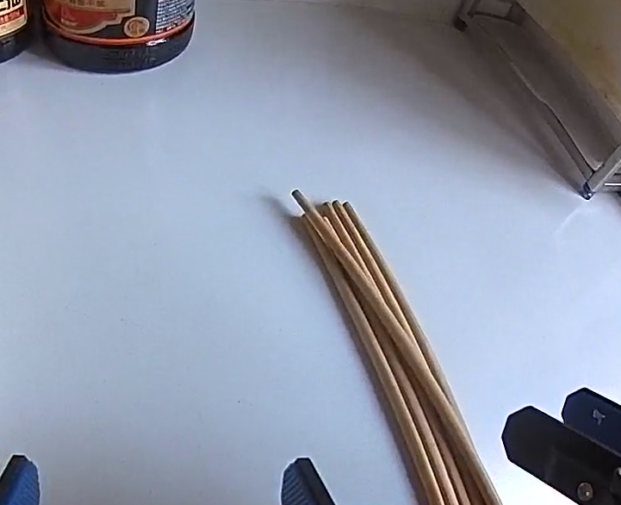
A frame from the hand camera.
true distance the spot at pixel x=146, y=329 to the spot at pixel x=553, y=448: 167 millimetres
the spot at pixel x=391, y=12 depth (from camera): 461 millimetres
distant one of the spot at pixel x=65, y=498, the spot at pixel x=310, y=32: The spot at pixel x=310, y=32
